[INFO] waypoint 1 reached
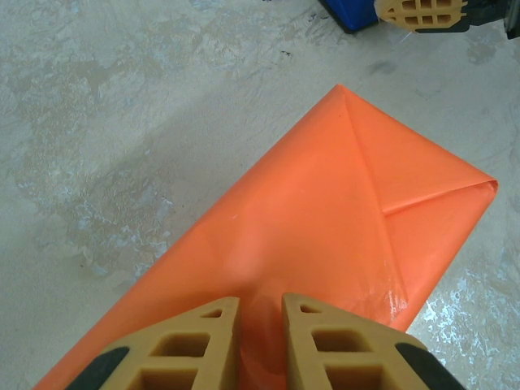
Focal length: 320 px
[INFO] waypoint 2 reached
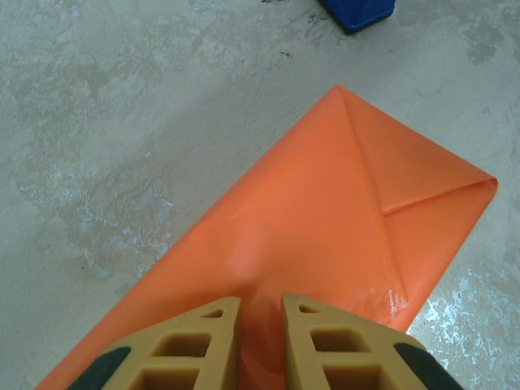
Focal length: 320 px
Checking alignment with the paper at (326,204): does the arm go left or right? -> The paper at (326,204)? right.
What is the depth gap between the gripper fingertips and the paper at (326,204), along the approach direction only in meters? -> 0.021 m more.
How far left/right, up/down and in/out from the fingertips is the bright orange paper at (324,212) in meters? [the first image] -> 0.020 m to the right, 0.023 m up and 0.018 m forward.
